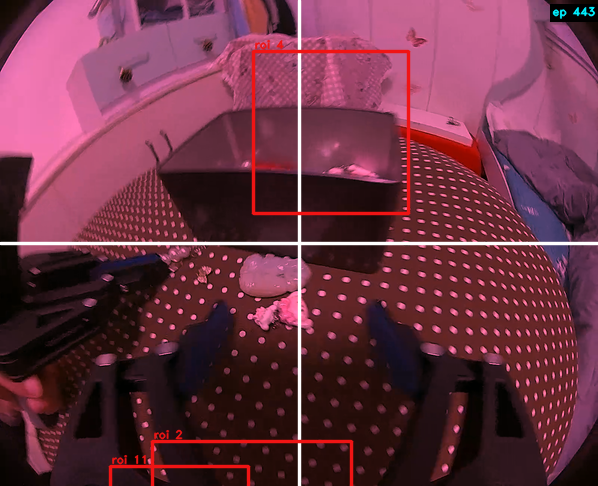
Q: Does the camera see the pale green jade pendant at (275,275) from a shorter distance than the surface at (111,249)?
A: Yes
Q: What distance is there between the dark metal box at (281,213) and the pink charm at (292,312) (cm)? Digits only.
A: 5.2
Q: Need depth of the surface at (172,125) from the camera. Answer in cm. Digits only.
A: 66.5
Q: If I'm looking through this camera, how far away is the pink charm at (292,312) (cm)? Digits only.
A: 12.0
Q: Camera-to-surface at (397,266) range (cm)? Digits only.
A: 13.7
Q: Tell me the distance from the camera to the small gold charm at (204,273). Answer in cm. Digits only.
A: 14.6
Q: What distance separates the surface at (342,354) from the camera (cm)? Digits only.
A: 10.9
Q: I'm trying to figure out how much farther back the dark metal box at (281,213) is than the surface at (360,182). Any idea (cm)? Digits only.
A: 2.7
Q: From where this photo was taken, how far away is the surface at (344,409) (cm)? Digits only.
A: 9.0
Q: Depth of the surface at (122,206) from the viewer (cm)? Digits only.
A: 22.2
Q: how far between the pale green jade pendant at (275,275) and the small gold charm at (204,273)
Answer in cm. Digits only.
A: 5.1
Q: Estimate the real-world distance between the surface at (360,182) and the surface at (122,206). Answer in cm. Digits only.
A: 27.8
